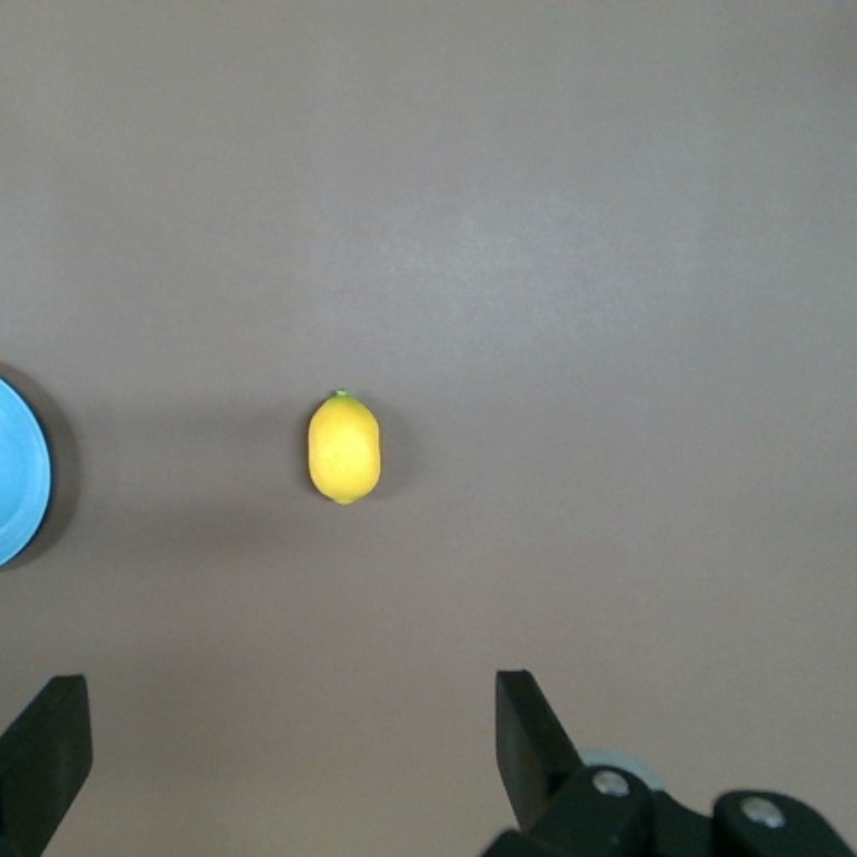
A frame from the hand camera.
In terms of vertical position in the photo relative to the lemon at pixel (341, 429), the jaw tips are further down.
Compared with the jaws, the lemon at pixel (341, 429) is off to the right.
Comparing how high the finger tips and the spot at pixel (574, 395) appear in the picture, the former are lower.
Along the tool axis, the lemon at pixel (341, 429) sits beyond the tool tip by 38.0cm.
